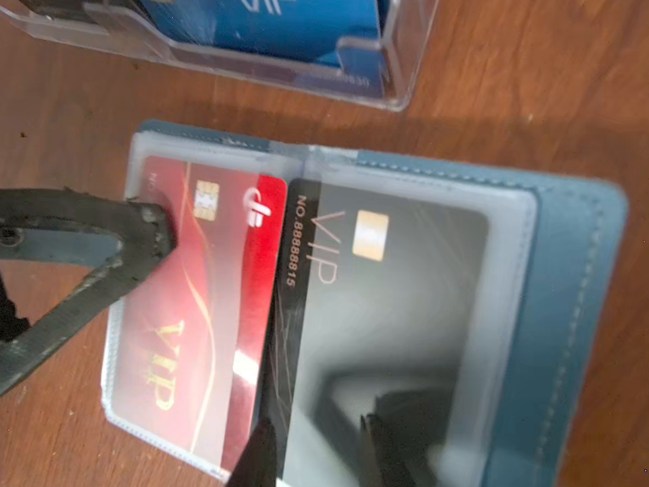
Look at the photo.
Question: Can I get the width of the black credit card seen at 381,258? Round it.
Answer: Somewhere near 2 inches.

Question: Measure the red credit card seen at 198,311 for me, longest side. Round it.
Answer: About 3 inches.

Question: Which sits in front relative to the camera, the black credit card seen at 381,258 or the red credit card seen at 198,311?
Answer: The black credit card.

